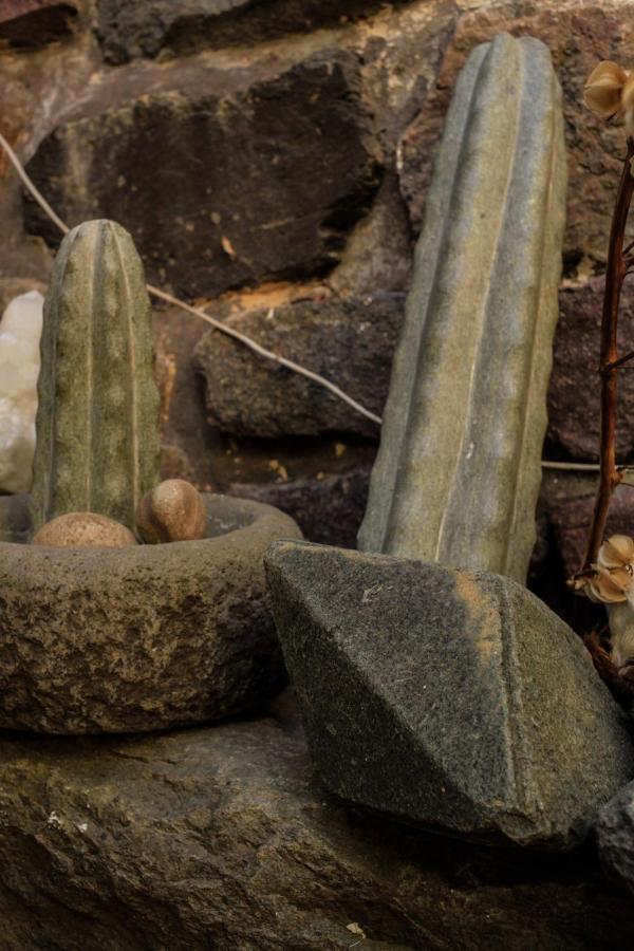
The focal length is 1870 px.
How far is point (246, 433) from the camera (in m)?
1.392
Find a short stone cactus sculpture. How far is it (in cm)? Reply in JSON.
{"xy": [97, 381], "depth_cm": 122.2}
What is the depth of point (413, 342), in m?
1.243
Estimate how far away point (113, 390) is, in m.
1.219
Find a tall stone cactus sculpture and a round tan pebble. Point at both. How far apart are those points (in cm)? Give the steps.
Tall stone cactus sculpture: at (478, 325), depth ≈ 122.2 cm
Round tan pebble: at (84, 532), depth ≈ 114.6 cm
Difference across the image ≈ 28.1 cm
Depth difference = 122.2 − 114.6 = 7.6 cm
Straight-line distance = √(difference across the image² + depth difference²) = √(28.1² + 7.6²) = 29.1 cm
